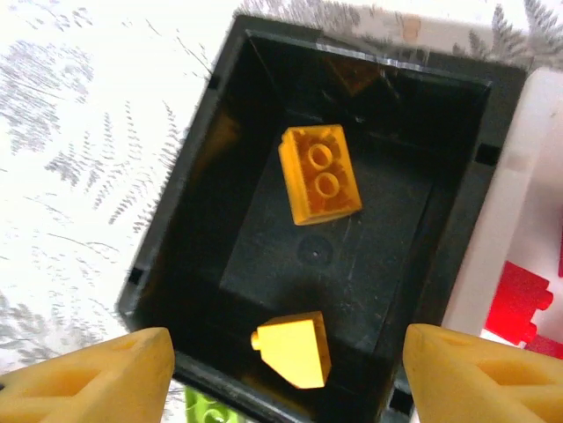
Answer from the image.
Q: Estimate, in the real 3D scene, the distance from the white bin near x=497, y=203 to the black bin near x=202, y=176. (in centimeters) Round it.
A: approximately 12 cm
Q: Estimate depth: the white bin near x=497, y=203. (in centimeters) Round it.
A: approximately 12 cm
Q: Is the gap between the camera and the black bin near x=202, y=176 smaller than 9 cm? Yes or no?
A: no
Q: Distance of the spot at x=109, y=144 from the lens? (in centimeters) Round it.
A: approximately 25 cm
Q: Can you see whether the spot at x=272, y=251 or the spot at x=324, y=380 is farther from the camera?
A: the spot at x=272, y=251
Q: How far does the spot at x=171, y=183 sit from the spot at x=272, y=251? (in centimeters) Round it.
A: approximately 8 cm
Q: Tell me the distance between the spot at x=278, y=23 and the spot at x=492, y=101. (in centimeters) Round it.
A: approximately 9 cm
